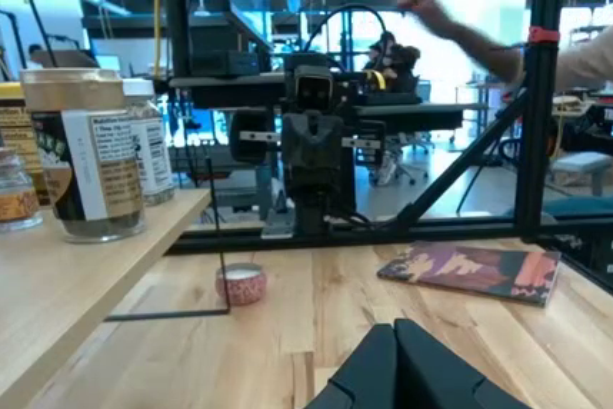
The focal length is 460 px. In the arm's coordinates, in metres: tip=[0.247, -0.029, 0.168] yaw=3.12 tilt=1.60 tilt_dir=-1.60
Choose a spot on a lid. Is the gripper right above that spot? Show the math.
Lid: at (6, 90)
Where the gripper would land: below the picture
Gap right in the picture ≈ -0.302 m
Gap up in the picture ≈ 0.315 m
Picture right, in the arm's axes = (cos(yaw), sin(yaw)) = (cos(3.12), sin(3.12)) = (-1.000, 0.022)
Picture up, in the arm's axes = (-sin(yaw), cos(yaw)) = (-0.022, -1.000)
Move = gap right × picture right + gap up × picture up = -0.302 × (-1.000, 0.022) + 0.315 × (-0.022, -1.000) = (0.295, -0.322) m
Target = tip + move = (0.247, -0.029) + (0.295, -0.322) = (0.542, -0.351) m
Distance to move = √(0.295² + (-0.322)²) = 0.437 m
Lined up (within 0.02 m)? 0.437 ≥ 0.02, so no
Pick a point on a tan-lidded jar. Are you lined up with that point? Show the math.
Tan-lidded jar: at (73, 95)
Where the gripper would land: below the picture
Gap right in the picture ≈ -0.198 m
Gap up in the picture ≈ 0.233 m
Picture right, in the arm's axes = (cos(yaw), sin(yaw)) = (cos(3.12), sin(3.12)) = (-1.000, 0.022)
Picture up, in the arm's axes = (-sin(yaw), cos(yaw)) = (-0.022, -1.000)
Move = gap right × picture right + gap up × picture up = -0.198 × (-1.000, 0.022) + 0.233 × (-0.022, -1.000) = (0.193, -0.237) m
Target = tip + move = (0.247, -0.029) + (0.193, -0.237) = (0.440, -0.266) m
Distance to move = √(0.193² + (-0.237)²) = 0.306 m
Lined up (within 0.02 m)? 0.306 ≥ 0.02, so no
